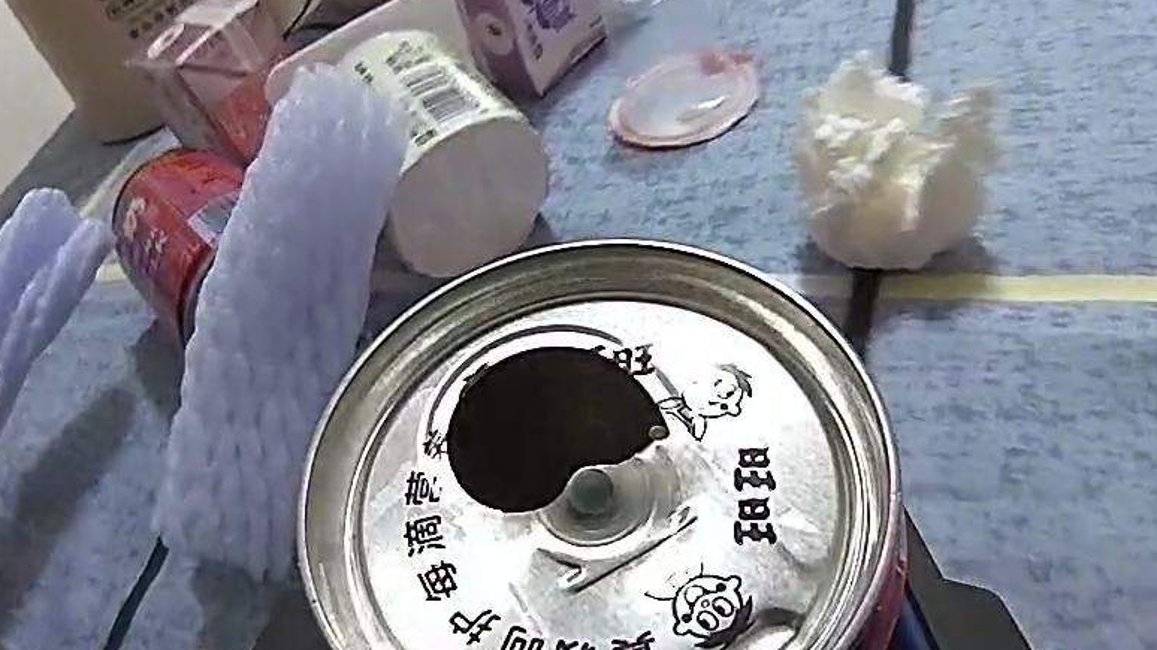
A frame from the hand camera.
left or right: which way must the tissue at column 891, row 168 shift to be centred horizontally in the frame? Answer: left
Is the tissue narrow enough for the fingers, given they open to 9 cm? Answer: yep
